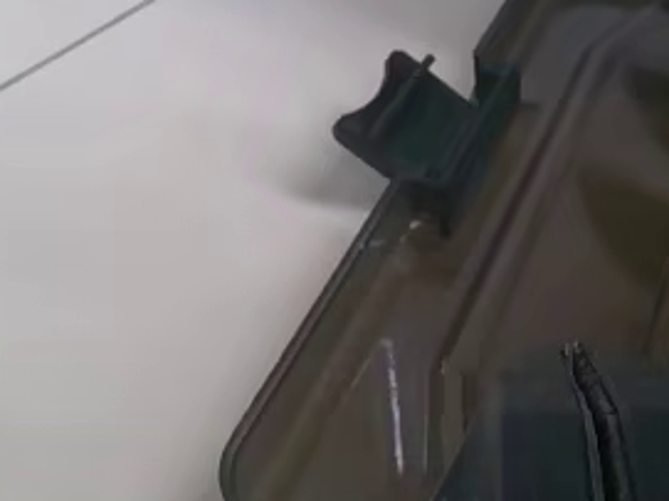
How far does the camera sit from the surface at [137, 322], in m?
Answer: Estimated at 0.184 meters.
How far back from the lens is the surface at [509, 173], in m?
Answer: 0.198 meters or so.
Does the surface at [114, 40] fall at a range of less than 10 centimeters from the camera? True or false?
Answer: false
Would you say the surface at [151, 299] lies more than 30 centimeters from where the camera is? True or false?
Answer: false
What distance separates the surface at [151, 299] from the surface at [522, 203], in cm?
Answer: Best guess: 7.3 centimeters.
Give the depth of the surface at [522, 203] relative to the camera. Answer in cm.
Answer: Close to 19.2 centimeters.
